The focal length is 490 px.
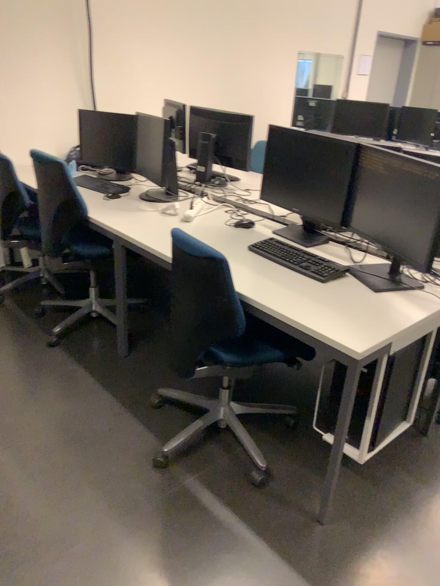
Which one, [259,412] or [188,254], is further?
[259,412]

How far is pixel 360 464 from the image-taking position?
2014mm

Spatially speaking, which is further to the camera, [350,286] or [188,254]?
[350,286]

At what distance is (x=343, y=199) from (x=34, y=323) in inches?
76.1

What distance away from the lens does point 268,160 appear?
7.89ft

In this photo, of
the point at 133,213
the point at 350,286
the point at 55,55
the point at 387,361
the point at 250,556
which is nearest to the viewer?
the point at 250,556

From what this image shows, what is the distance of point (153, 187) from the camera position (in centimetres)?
317

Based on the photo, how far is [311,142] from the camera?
218 centimetres

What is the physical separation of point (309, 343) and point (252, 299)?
0.26 meters

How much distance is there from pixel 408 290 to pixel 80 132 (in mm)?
2767

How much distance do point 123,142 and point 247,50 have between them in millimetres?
1939

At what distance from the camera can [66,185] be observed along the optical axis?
2623mm

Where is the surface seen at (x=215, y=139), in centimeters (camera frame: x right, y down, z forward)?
(-3, -100, 331)

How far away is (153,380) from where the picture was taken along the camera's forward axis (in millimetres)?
2488

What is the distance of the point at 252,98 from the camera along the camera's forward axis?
4730 mm

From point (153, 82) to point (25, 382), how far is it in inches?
108

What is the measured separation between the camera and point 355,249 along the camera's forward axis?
2303mm

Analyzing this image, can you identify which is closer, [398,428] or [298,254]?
[398,428]

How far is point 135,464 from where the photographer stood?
6.39 ft

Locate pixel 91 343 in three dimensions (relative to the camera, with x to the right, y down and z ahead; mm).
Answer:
(-721, 322, 2748)

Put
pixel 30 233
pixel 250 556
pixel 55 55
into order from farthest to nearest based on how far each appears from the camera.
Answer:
pixel 55 55, pixel 30 233, pixel 250 556

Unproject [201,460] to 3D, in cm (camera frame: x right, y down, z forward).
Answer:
(-7, 72, 200)

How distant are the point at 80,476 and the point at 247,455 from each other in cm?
65
